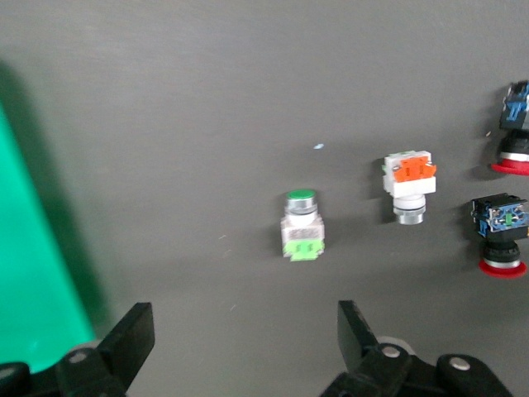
Figure out the distance from the fingertips to the green-faced button.
14.6 cm.
